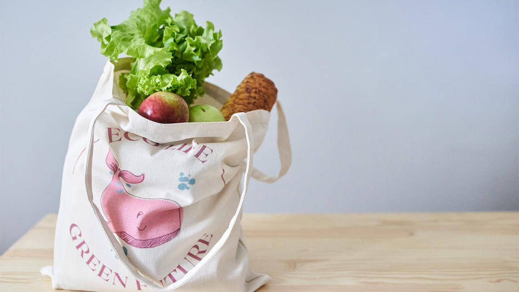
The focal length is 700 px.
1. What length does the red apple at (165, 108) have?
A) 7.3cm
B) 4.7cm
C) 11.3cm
A
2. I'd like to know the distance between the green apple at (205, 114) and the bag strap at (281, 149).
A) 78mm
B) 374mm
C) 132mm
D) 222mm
D
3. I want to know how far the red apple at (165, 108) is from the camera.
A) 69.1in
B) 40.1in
B
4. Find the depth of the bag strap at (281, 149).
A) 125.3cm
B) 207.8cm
A
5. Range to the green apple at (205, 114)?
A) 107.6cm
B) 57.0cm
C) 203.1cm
A
